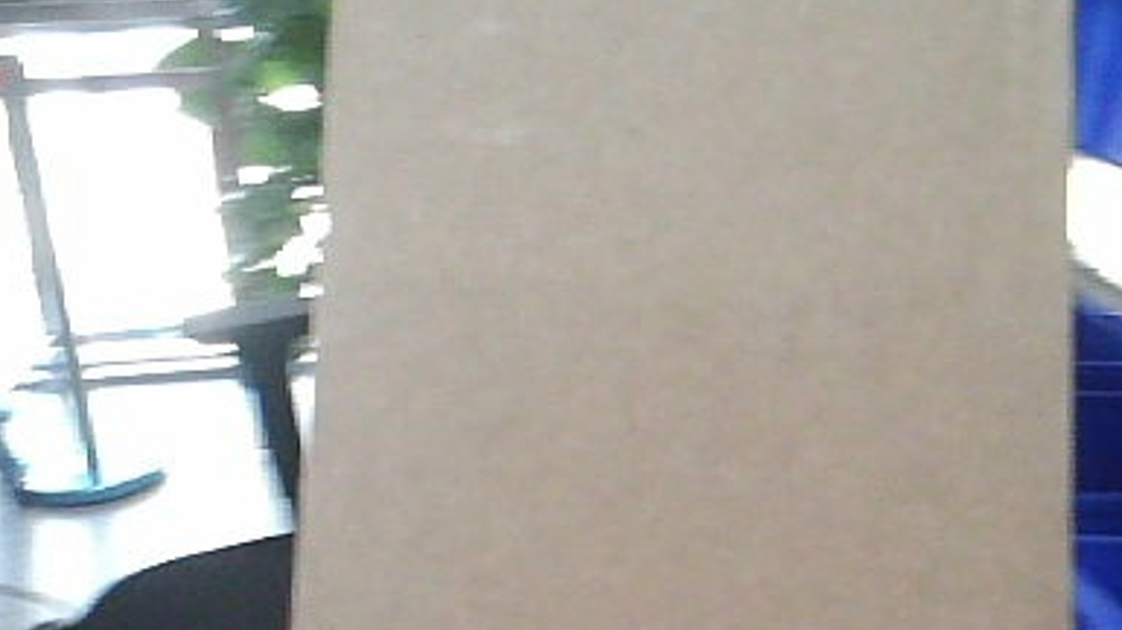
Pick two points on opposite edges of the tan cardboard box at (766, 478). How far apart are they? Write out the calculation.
Real size ≈ 4.6 cm
Opposite edges: (310, 478), (1071, 478)
Apparent size = 1071 − 310 = 761 px
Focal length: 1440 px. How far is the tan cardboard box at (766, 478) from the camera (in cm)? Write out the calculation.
Distance from the camera = focal length × real size ÷ apparent size = 1440 × 4.6 ÷ 761 = 8.7 cm
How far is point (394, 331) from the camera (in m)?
0.089
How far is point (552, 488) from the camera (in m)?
0.089
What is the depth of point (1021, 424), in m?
0.087
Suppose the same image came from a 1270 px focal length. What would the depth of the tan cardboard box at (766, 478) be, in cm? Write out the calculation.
Distance from the camera = focal length × real size ÷ apparent size = 1270 × 4.6 ÷ 761 = 7.7 cm
